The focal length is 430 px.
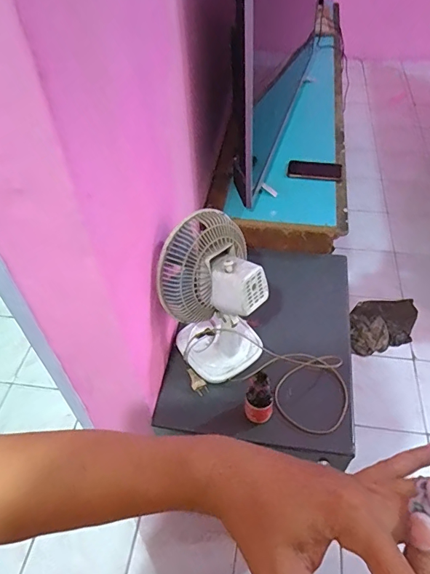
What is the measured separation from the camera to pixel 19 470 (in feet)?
0.991

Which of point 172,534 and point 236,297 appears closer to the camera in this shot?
point 236,297

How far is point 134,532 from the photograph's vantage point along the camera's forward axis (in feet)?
4.102

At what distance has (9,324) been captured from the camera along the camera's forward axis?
6.028ft

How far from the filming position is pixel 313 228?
1.114m

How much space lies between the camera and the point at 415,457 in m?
0.293

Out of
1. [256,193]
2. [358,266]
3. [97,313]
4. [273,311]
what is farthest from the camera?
[358,266]

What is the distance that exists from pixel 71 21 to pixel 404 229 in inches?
79.72

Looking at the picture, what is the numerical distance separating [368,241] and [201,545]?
1521 mm

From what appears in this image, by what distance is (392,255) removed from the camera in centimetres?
205.3

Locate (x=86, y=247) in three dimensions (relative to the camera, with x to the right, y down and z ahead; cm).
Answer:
(-15.9, -4.9, 53.2)

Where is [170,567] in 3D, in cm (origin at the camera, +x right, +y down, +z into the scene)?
(-12.7, 80.1, 119.9)

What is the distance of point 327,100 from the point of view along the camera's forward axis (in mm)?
1728

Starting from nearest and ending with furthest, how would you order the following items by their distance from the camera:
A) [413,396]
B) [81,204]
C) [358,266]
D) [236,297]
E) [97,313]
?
[81,204], [97,313], [236,297], [413,396], [358,266]

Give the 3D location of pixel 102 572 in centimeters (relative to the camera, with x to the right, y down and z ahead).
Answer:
(-32.3, 81.9, 120.2)

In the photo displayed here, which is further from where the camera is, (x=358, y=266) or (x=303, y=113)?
(x=358, y=266)

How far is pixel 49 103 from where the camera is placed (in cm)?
38.3

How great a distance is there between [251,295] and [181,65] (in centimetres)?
43.8

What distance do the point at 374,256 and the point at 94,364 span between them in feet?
5.367

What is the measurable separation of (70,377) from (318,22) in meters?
1.770

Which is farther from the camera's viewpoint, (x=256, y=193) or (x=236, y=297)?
(x=256, y=193)

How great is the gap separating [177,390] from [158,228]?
13.62 inches

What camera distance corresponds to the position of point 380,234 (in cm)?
212.7
